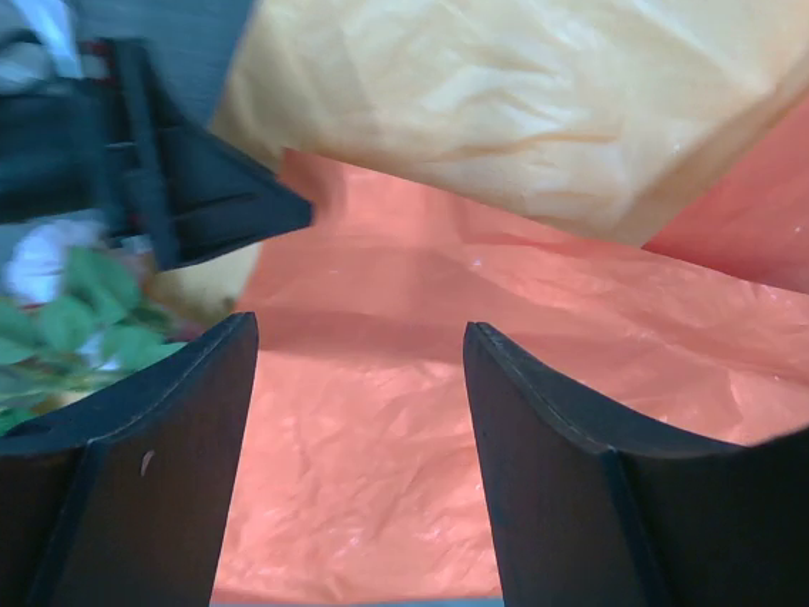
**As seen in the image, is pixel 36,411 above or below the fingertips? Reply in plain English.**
Pixel 36,411 appears below the fingertips in the image.

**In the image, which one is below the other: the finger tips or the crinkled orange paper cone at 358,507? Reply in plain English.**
In the image, the crinkled orange paper cone at 358,507 is below the finger tips.

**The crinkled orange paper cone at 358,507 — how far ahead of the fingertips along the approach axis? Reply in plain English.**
Still 0.5 inches.

